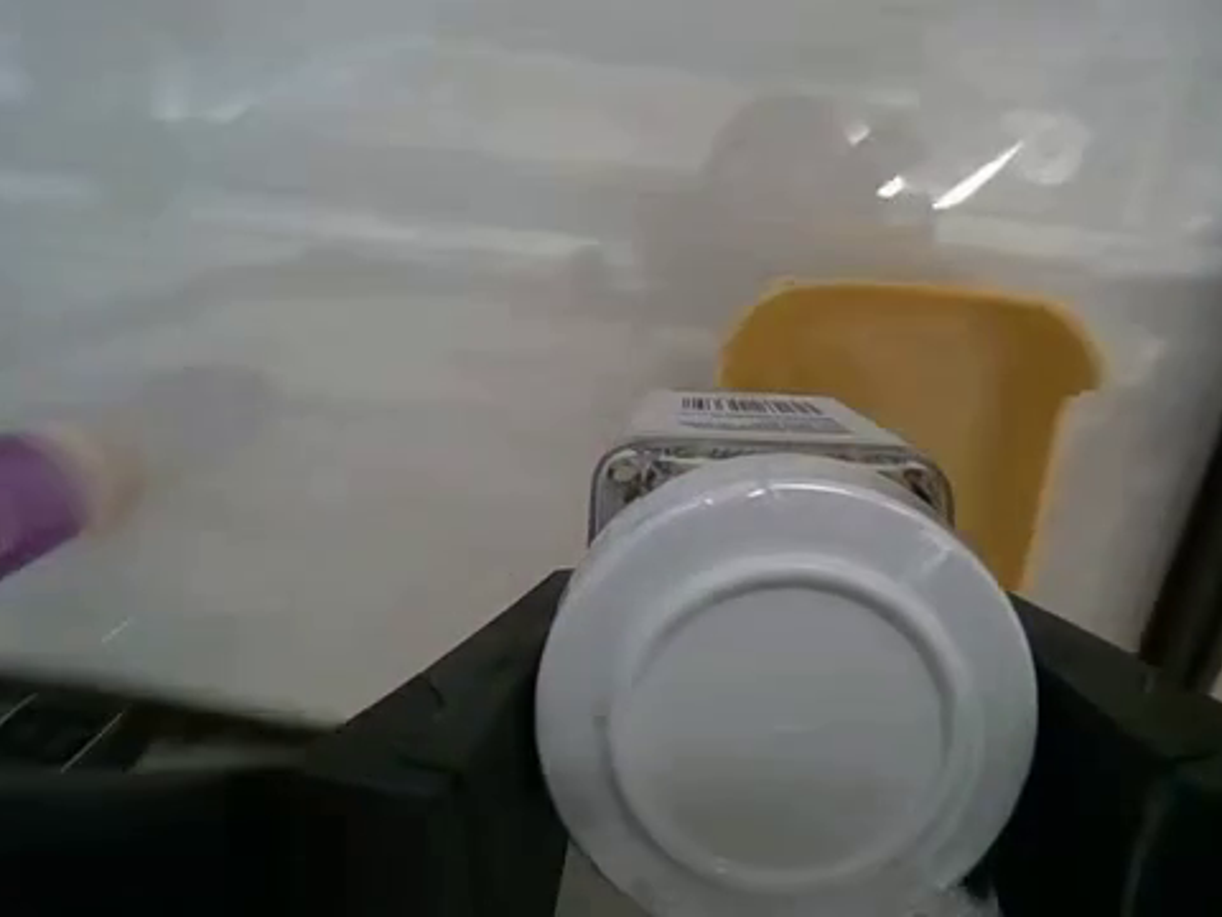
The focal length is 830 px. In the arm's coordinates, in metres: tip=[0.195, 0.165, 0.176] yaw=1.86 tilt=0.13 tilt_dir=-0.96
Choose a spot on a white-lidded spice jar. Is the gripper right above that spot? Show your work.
White-lidded spice jar: pixel (787, 676)
Spot straight below the gripper: (768, 601)
Error right in the picture ≈ 0.002 m
Error up in the picture ≈ 0.015 m (measured parallel to the ground, though from here the point appears below the landing spot)
Picture right, in the arm's axes = (cos(yaw), sin(yaw)) = (cos(1.86), sin(1.86)) = (-0.285, 0.958)
Picture up, in the arm's axes = (-sin(yaw), cos(yaw)) = (-0.958, -0.285)
Move = error right * picture right + error up * picture up = 0.002 * (-0.285, 0.958) + 0.015 * (-0.958, -0.285) = (-0.015, -0.002) m
New position = tip + move = (0.195, 0.165) + (-0.015, -0.002) = (0.180, 0.163) m
Length of the move = sqrt((-0.015)^2 + (-0.002)^2) = 0.015 m
Lined up (within 0.02 m)? 0.015 < 0.02, so yes
